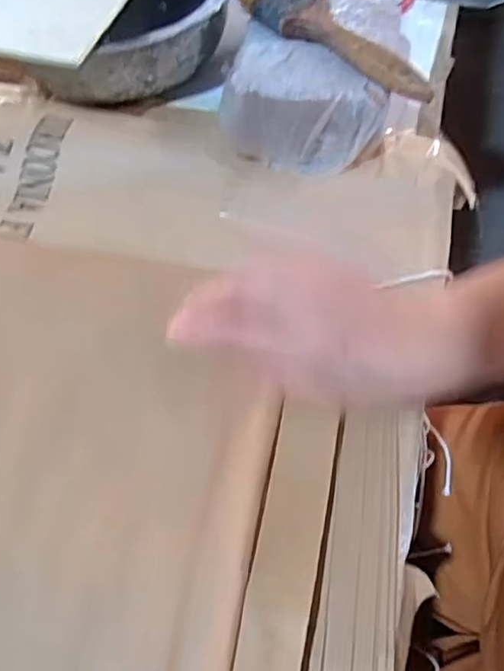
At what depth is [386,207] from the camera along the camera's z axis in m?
0.442

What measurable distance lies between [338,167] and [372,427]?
0.216m

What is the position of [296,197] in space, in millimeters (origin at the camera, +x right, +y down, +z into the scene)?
(33, -102, 452)

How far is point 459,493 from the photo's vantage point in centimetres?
43.9

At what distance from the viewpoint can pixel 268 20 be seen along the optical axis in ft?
1.507

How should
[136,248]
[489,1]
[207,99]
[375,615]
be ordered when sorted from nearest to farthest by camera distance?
[375,615]
[136,248]
[207,99]
[489,1]

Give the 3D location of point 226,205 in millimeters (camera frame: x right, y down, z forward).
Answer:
(-19, -95, 445)

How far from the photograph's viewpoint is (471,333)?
309mm

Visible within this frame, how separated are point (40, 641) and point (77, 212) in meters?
0.291

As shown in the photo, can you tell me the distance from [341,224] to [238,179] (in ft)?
0.284

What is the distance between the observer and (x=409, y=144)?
47.3 centimetres

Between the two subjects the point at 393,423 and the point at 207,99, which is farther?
the point at 207,99

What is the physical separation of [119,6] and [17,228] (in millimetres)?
181

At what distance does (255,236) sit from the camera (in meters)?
0.424

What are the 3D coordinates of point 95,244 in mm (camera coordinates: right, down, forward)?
(-109, -62, 417)

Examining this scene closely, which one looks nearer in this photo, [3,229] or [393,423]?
[393,423]

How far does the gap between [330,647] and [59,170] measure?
0.385m

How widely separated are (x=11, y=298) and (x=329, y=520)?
28.7cm

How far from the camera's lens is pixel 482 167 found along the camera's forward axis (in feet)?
4.774

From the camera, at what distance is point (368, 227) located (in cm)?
43.3

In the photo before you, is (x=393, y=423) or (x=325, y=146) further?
(x=325, y=146)

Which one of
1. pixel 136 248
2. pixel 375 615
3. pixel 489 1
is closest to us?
pixel 375 615

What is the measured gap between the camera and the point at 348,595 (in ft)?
0.980
